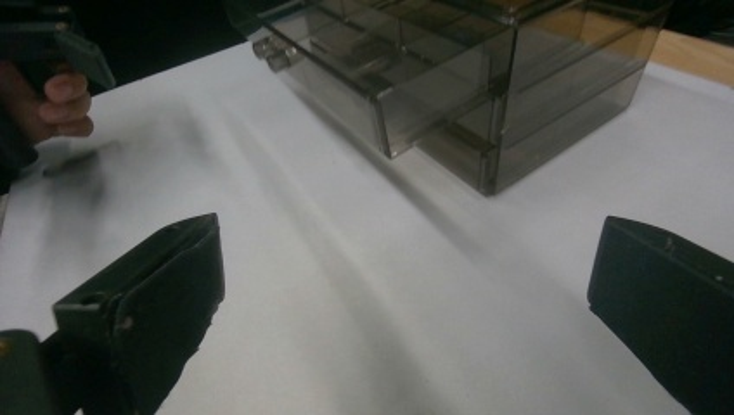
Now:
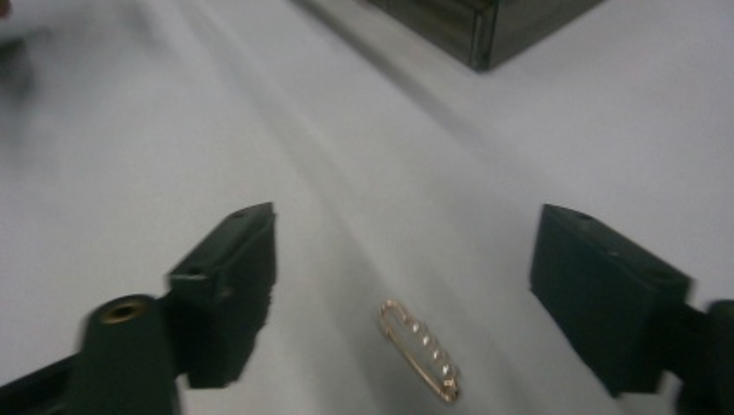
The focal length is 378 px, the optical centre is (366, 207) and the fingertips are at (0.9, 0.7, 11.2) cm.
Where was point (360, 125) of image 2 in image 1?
[384, 241]
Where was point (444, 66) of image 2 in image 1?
[456, 189]
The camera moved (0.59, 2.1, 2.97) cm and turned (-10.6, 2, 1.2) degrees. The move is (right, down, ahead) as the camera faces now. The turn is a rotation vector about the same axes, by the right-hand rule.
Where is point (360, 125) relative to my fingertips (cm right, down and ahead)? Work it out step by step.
Same point in image 1: (384, 241)
Lens distortion: small
With the camera's turn undone = (384, 241) rotated by (10.6, -2, -1.2) degrees = (371, 171)
Disparity in y = 171 - 125 = 46 px
Pixels from centre = 171 - 207 = -36 px
Depth = (focal length * move down - pixels from centre * move ahead) / disparity = (378 * 2.1 - (-36) * 2.97) / 46 = (793.8 - (-106.92)) / 46 = 900.72 / 46 = 19.6 cm
Right of the camera = (x - centre x) * depth / focal length = (360 - 366) * 19.6 / 378 = -0.3 cm
Down from the camera = (y - centre y) * depth / focal length = (125 - 207) * 19.6 / 378 = -4.3 cm
From the fingertips = (right, down, depth) - fingertips = (-0.3, -4.3, 19.6) - (0.9, 0.7, 11.2) = (-1.2, -5.0, 8.4) cm
Would the fingertips close on that exact spot? no
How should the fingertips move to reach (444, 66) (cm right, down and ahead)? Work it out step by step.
Same point in image 1: (456, 189)
Lens distortion: small
With the camera's turn undone = (456, 189) rotated by (10.6, -2, -1.2) degrees = (443, 116)
Disparity in y = 116 - 66 = 50 px
Pixels from centre = 116 - 207 = -91 px
Depth = (focal length * move down - pixels from centre * move ahead) / disparity = (378 * 2.1 - (-91) * 2.97) / 50 = (793.8 - (-270.27)) / 50 = 1064.07 / 50 = 21.3 cm
Right of the camera = (x - centre x) * depth / focal length = (444 - 366) * 21.3 / 378 = 4.4 cm
Down from the camera = (y - centre y) * depth / focal length = (66 - 207) * 21.3 / 378 = -7.9 cm
From the fingertips = (right, down, depth) - fingertips = (4.4, -7.9, 21.3) - (0.9, 0.7, 11.2) = (3.5, -8.6, 10.1) cm
Would the fingertips close on that exact spot? no
